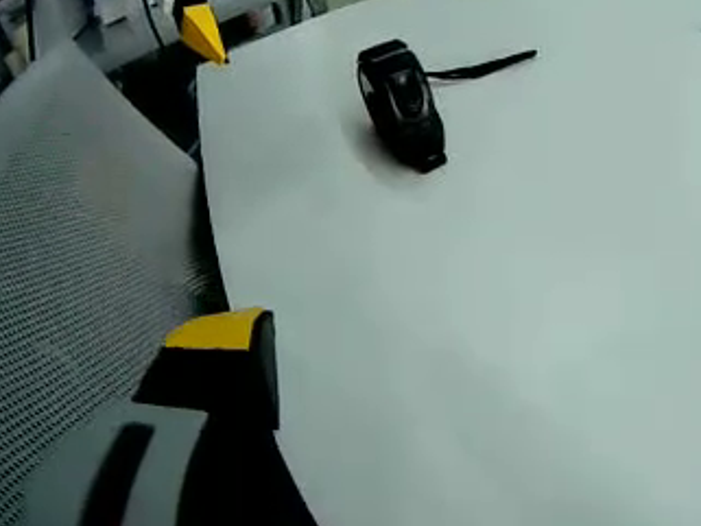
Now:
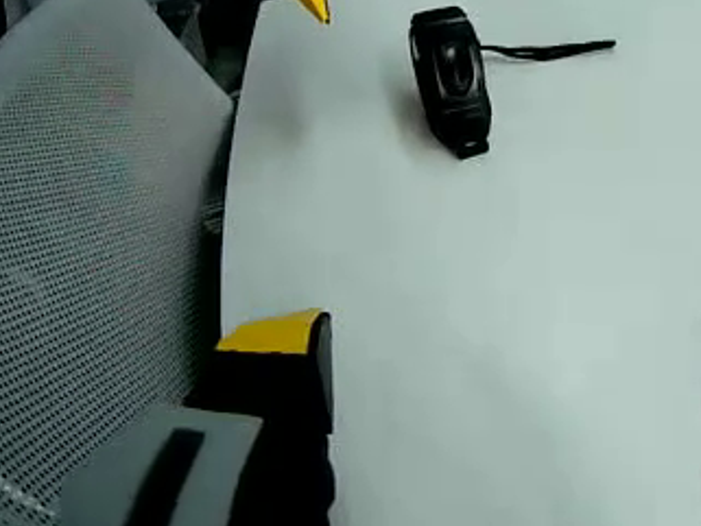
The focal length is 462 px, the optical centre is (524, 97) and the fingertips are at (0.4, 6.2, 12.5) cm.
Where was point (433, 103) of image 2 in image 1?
[390, 128]
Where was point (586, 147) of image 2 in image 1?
[531, 145]
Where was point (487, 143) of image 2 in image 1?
[445, 156]
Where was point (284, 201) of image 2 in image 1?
[273, 240]
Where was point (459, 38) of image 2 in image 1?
[406, 66]
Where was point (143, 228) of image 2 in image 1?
[145, 290]
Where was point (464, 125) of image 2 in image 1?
[422, 142]
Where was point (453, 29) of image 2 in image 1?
[399, 59]
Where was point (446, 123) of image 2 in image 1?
[405, 143]
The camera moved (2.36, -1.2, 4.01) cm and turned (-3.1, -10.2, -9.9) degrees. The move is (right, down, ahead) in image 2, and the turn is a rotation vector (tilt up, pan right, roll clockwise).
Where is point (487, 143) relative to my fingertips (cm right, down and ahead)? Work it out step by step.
Same point in image 1: (445, 156)
Lens distortion: small
Corrected for the turn = (445, 156) rotated by (3.1, 10.2, 9.9) degrees = (521, 123)
Disparity in x = 521 - 487 = 34 px
Pixels from centre = 521 - 524 = -3 px
Depth = (focal length * move right - pixels from centre * move ahead) / disparity = (462 * 2.36 - (-3) * 4.01) / 34 = (1090.32 - (-12.03)) / 34 = 1102.35 / 34 = 32.4 cm
Right of the camera = (x - centre x) * depth / focal length = (487 - 524) * 32.4 / 462 = -2.6 cm
Down from the camera = (y - centre y) * depth / focal length = (143 - 97) * 32.4 / 462 = 3.2 cm
Offset = (right, down, depth) - fingertips = (-2.6, 3.2, 32.4) - (0.4, 6.2, 12.5) = (-3.0, -3.0, 19.9) cm
Between the fingers? no
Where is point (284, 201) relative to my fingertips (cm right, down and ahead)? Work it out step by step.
Same point in image 1: (273, 240)
Lens distortion: too large to triangulate
Depth by eye ≈ 28.9 cm
Right of the camera ≈ -16.9 cm
Down from the camera ≈ 7.4 cm
Offset = (right, down, depth) - fingertips = (-16.9, 7.4, 28.9) - (0.4, 6.2, 12.5) = (-17.3, 1.2, 16.4) cm
Between the fingers? no
